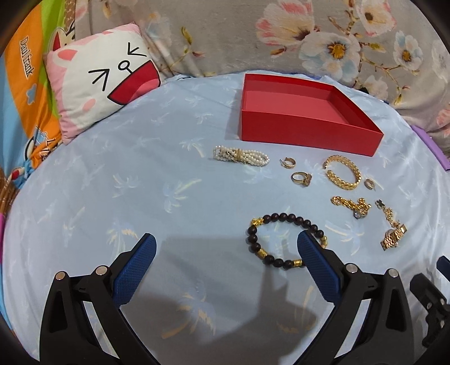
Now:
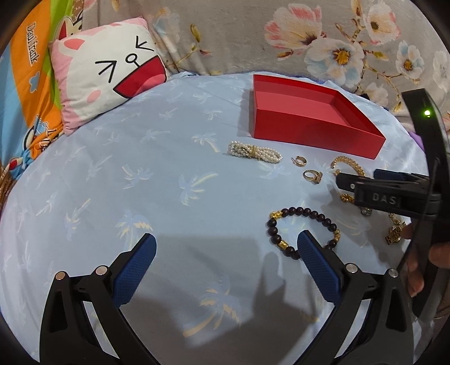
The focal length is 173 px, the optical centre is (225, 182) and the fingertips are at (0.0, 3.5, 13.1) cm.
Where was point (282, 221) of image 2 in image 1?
[264, 228]
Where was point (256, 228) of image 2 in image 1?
[236, 235]
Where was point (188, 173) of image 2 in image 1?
[173, 180]
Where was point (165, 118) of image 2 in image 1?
[157, 123]
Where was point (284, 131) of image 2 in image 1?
[274, 131]
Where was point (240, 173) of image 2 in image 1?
[224, 178]
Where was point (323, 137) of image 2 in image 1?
[316, 136]
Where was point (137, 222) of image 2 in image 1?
[124, 229]
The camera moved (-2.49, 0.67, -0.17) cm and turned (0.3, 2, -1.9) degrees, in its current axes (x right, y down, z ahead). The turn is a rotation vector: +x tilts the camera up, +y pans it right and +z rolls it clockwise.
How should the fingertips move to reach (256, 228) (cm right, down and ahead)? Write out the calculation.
In image 1: (236, 235)
Lens distortion: small
Corrected for the turn = (236, 235) rotated by (-0.3, -2, 1.9) degrees = (228, 236)
Parallax in x = 228 − 256 = -28 px
Pixels from centre = 228 − 225 = 3 px
Depth = (focal length × move right − pixels from centre × move ahead) / parallax = (173 × (-2.49) − 3 × (-0.17)) / (-28) = (-430.77 − (-0.51)) / (-28) = -430.26 / (-28) = 15.4 cm
Right of the camera ≈ 2.9 cm
Down from the camera ≈ 4.3 cm
Offset = (right, down, depth) − fingertips = (2.9, 4.3, 15.4) − (0.0, 3.5, 13.1) = (2.9, 0.8, 2.3) cm
Between the fingers? no
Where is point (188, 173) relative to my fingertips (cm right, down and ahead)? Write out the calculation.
In image 1: (173, 180)
Lens distortion: small
Corrected for the turn = (173, 180) rotated by (-0.3, -2, 1.9) degrees = (166, 179)
Parallax in x = 166 − 188 = -22 px
Pixels from centre = 166 − 225 = -59 px
Depth = (focal length × move right − pixels from centre × move ahead) / parallax = (173 × (-2.49) − (-59) × (-0.17)) / (-22) = (-430.77 − 10.03) / (-22) = -440.8 / (-22) = 20.0 cm
Right of the camera = (x − centre x) × depth / focal length = (188 − 225) × 20.0 / 173 = -4.3 cm
Down from the camera = (y − centre y) × depth / focal length = (173 − 182) × 20.0 / 173 = -1.0 cm
Offset = (right, down, depth) − fingertips = (-4.3, -1.0, 20.0) − (0.0, 3.5, 13.1) = (-4.3, -4.5, 6.9) cm
Between the fingers? no
